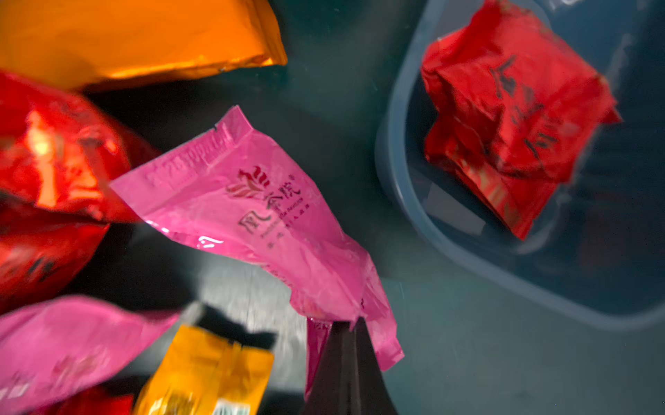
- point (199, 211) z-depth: 7.9 centimetres.
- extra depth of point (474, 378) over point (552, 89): 6.8 centimetres.
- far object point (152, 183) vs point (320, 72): Point (320, 72).
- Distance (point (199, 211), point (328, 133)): 9.6 centimetres.
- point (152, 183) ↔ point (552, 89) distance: 17.0 centimetres.
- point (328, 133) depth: 15.2 centimetres.
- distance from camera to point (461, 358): 17.3 centimetres.
